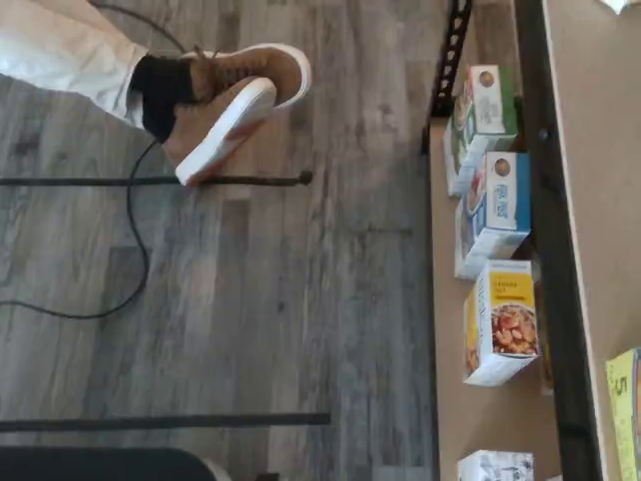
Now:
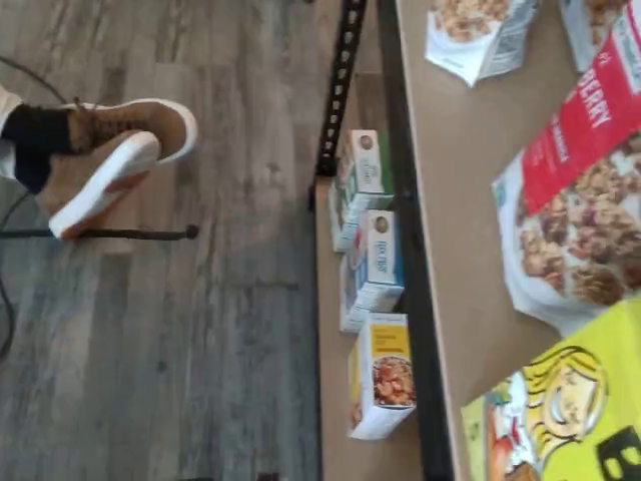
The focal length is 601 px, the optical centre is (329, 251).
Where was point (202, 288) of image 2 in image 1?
[317, 232]
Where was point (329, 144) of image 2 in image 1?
[445, 83]
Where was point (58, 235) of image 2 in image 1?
[184, 182]
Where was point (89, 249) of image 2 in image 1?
[212, 195]
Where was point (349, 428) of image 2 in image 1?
[464, 374]
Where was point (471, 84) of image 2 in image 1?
[617, 11]
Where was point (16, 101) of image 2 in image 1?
[141, 52]
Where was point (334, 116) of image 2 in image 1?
[451, 52]
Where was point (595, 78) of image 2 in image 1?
out of view
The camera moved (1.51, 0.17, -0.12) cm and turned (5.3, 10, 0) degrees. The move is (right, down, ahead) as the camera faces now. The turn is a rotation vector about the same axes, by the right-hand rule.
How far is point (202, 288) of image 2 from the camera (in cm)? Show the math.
Same point in image 1: (317, 232)
Lens distortion: small
Without the rotation = (317, 232) rotated by (-5.3, -10, 0) degrees = (210, 288)
Parallax in x = 210 − 202 = 8 px, too small to triangulate
Estimated depth ≈ 116.3 cm
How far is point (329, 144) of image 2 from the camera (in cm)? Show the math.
Same point in image 1: (445, 83)
Lens distortion: small
Without the rotation = (445, 83) rotated by (-5.3, -10, 0) degrees = (337, 144)
Parallax in x = 337 − 329 = 8 px, too small to triangulate
Estimated depth ≈ 113.5 cm
